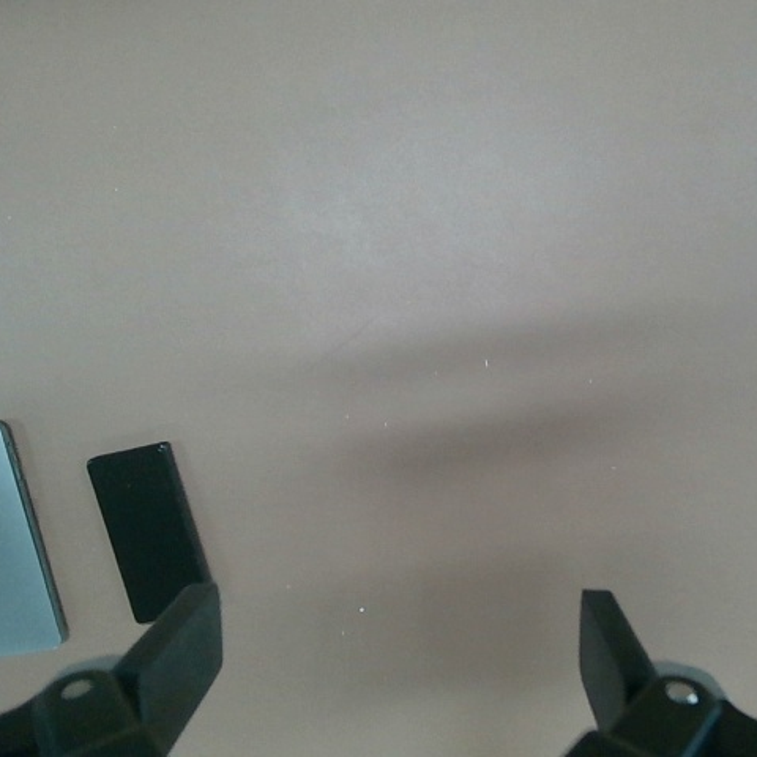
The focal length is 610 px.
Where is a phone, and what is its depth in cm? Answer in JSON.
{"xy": [147, 529], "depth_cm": 53.3}
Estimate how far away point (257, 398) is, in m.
0.519
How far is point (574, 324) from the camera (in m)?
0.511
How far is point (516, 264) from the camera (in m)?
0.502
